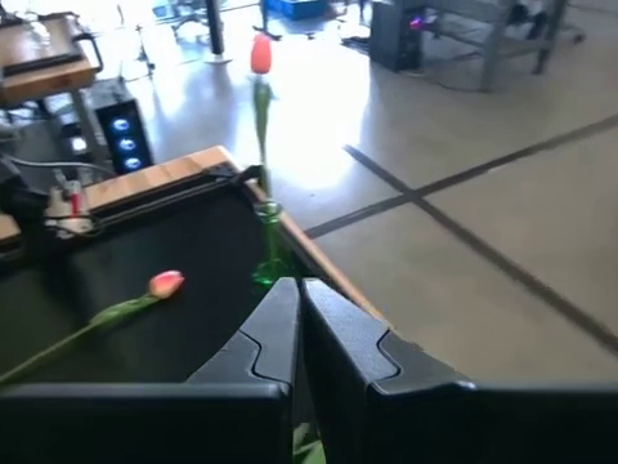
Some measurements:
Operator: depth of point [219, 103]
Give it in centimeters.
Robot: 311.1 centimeters
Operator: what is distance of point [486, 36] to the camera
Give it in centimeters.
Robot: 305.4 centimeters
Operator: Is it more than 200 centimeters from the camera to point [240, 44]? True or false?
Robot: True
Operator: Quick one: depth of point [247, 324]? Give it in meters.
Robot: 0.078 meters
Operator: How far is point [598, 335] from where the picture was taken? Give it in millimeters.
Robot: 1556 millimeters
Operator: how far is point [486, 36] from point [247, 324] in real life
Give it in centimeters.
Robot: 351.3 centimeters
